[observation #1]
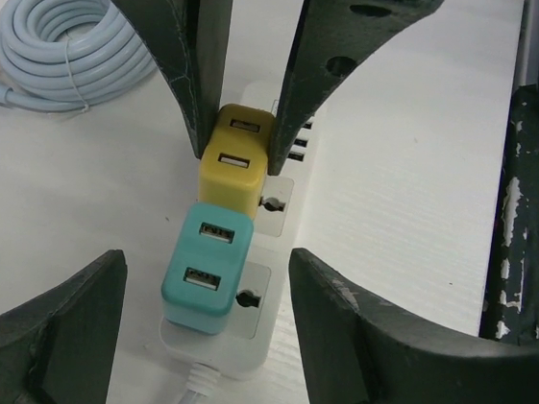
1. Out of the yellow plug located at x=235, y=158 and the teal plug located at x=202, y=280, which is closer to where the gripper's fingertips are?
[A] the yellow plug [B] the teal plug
[B] the teal plug
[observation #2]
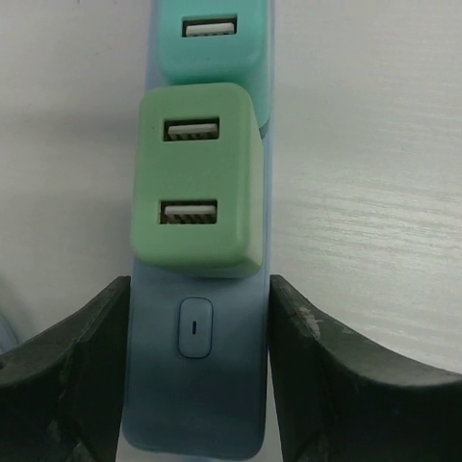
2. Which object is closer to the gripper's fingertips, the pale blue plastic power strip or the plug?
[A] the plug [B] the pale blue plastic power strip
[B] the pale blue plastic power strip
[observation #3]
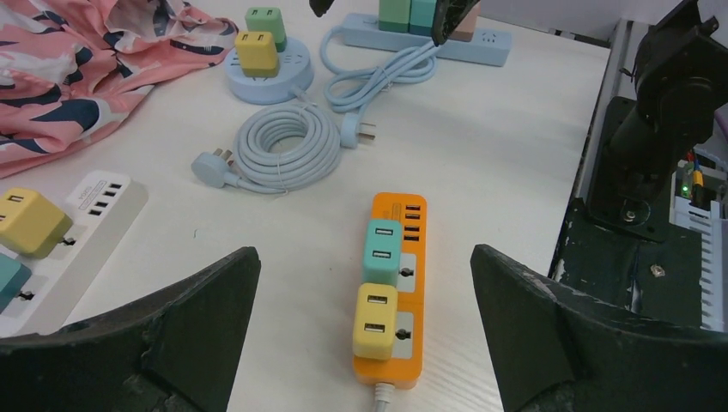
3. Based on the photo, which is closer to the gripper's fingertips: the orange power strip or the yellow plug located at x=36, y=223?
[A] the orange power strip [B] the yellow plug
[A] the orange power strip
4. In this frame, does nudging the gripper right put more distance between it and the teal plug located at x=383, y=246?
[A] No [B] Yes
[A] No
